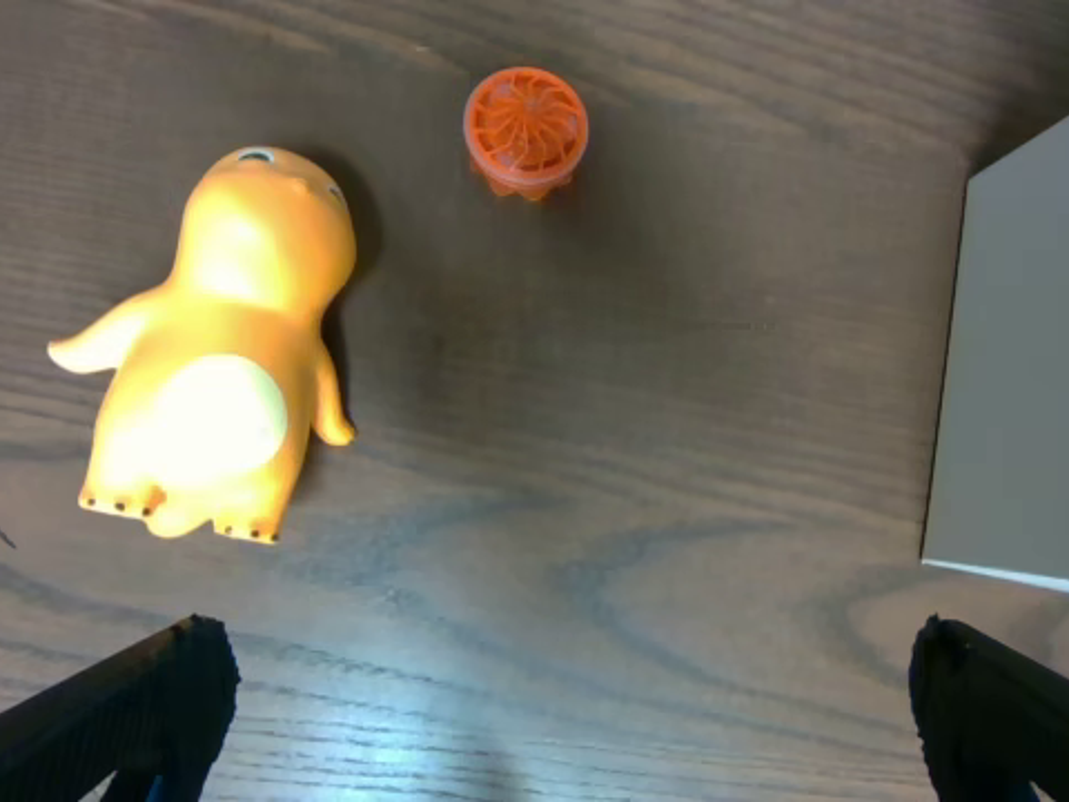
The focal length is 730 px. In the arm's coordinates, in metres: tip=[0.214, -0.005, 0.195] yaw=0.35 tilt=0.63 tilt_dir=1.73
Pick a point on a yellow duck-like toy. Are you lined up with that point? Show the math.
Yellow duck-like toy: at (219, 399)
Going straight down, the gripper lands at: (492, 562)
Gap right in the image ≈ -0.091 m
Gap up in the image ≈ 0.054 m
Image right, in the arm's axes = (cos(yaw), sin(yaw)) = (cos(0.35), sin(0.35)) = (0.939, 0.343)
Image up, in the arm's axes = (-sin(yaw), cos(yaw)) = (-0.343, 0.939)
Move = gap right × image right + gap up × image up = -0.091 × (0.939, 0.343) + 0.054 × (-0.343, 0.939) = (-0.104, 0.019) m
Target = tip + move = (0.214, -0.005) + (-0.104, 0.019) = (0.110, 0.014) m
Length of the move = √((-0.104)² + 0.019²) = 0.106 m
Lined up (within 0.02 m)? 0.106 ≥ 0.02, so no
